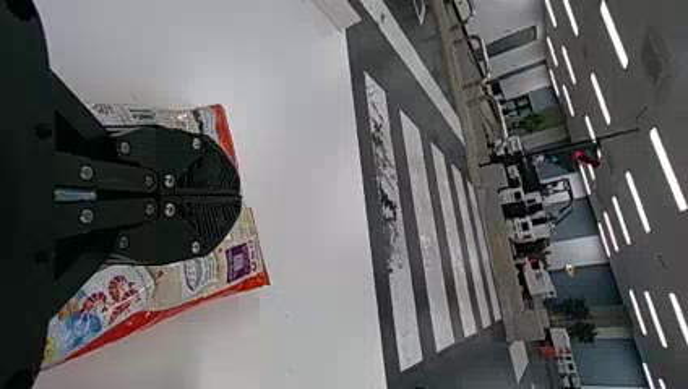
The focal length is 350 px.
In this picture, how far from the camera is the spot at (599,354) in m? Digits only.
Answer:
11.97
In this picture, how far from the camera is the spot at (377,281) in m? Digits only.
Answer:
2.24
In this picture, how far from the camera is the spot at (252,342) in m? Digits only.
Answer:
0.32
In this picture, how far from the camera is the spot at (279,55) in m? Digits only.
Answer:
0.49
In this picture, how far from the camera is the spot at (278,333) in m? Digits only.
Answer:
0.35
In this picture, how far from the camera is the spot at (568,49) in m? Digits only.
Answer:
9.23
